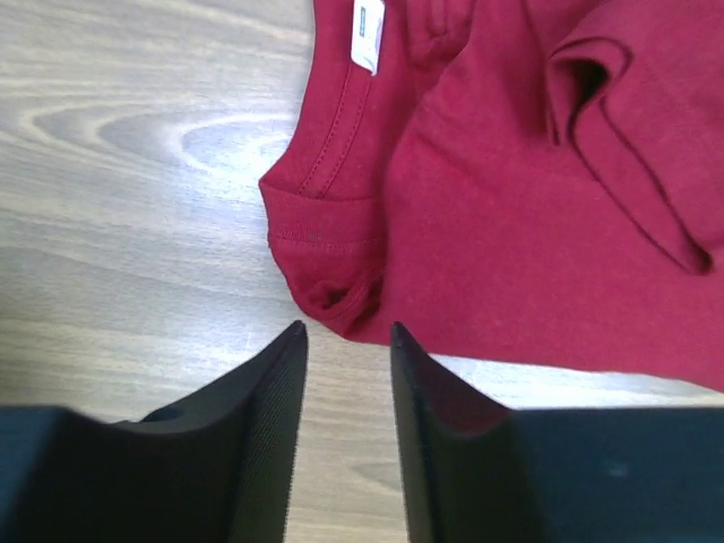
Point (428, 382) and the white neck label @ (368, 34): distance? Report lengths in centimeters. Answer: 14.3 centimetres
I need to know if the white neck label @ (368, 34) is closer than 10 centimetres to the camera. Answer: nope
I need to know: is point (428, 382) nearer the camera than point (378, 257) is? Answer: yep
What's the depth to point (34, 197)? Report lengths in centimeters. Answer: 19.4 centimetres
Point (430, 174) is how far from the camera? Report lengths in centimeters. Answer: 18.9 centimetres
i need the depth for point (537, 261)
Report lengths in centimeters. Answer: 19.4 centimetres
